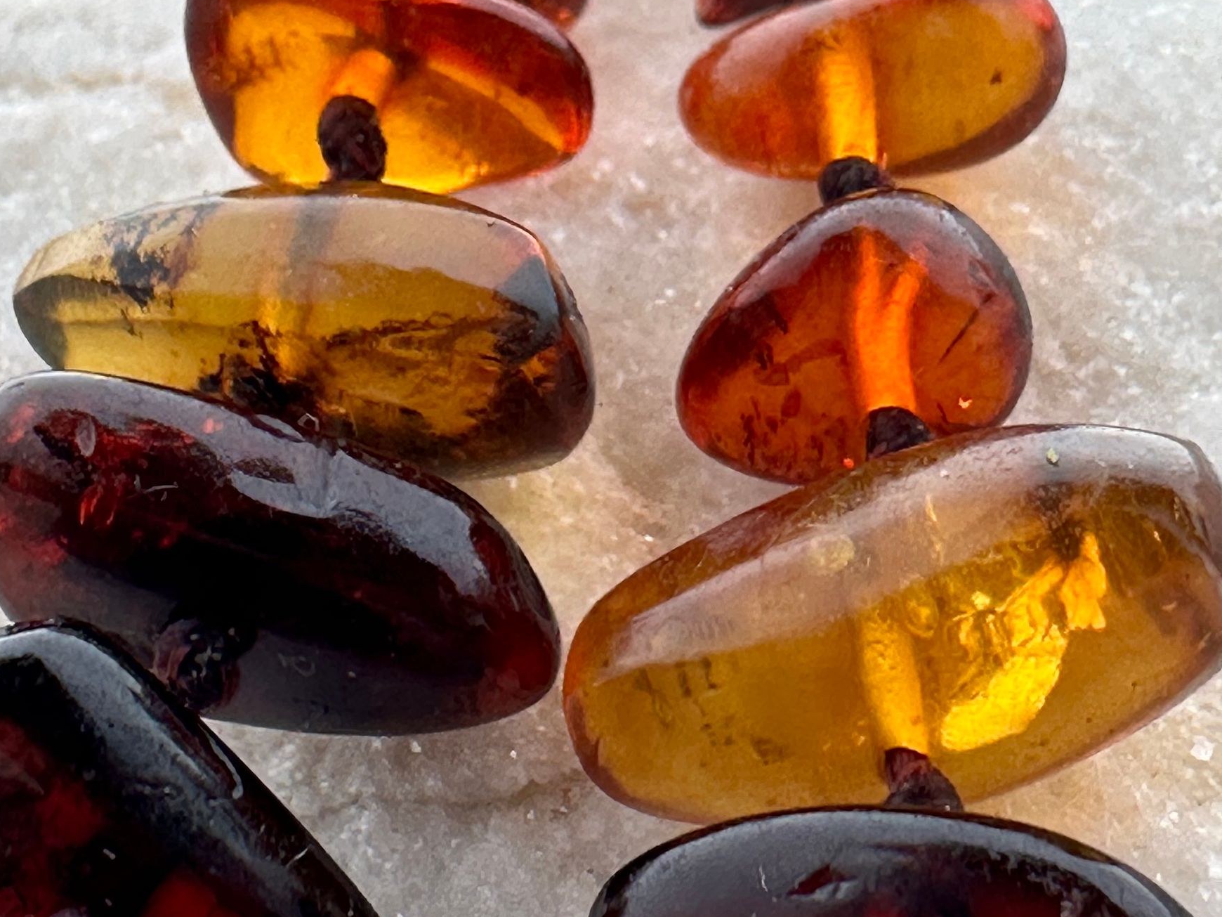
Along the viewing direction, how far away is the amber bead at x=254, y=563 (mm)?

Estimated at 78mm.

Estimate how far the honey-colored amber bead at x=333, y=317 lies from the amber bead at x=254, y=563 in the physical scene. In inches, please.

I get 0.4in.

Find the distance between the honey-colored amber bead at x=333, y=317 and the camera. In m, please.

That's 0.086m.

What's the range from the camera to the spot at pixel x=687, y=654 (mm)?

The depth is 78mm.

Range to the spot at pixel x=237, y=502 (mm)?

Close to 78mm.

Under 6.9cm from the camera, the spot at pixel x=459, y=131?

no

